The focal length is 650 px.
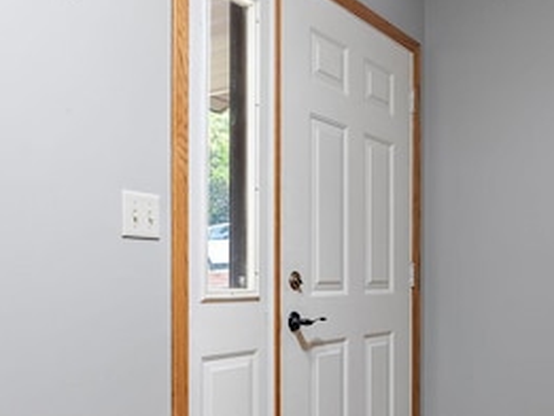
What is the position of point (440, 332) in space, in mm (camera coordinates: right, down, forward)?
(762, 577, 2934)

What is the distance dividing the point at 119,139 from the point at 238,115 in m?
0.51

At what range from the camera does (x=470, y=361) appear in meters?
2.83

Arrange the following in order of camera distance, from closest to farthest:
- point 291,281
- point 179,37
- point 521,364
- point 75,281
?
point 75,281
point 179,37
point 291,281
point 521,364

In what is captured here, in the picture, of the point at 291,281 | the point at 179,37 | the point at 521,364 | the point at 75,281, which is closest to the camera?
the point at 75,281

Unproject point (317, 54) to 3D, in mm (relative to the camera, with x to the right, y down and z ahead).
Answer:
(158, -551, 2443)

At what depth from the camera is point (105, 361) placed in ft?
5.42

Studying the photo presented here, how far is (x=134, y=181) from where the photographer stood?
5.78ft

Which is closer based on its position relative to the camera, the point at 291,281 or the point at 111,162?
the point at 111,162

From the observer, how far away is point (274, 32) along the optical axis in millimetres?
2247

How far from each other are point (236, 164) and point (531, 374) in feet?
5.12

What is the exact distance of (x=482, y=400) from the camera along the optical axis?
2769 mm

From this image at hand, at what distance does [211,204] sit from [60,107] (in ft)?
1.73

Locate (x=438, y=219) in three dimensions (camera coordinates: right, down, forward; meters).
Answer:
(0.76, 0.06, 2.98)

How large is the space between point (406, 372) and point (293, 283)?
2.98ft

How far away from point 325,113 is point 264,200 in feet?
1.59

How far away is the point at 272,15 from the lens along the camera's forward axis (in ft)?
7.36

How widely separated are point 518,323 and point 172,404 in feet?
5.27

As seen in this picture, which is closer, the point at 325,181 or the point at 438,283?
the point at 325,181

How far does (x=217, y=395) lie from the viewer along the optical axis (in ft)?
6.43

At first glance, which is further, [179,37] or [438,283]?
[438,283]

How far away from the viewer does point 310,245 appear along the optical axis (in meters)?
2.37

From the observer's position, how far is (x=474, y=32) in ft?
9.68
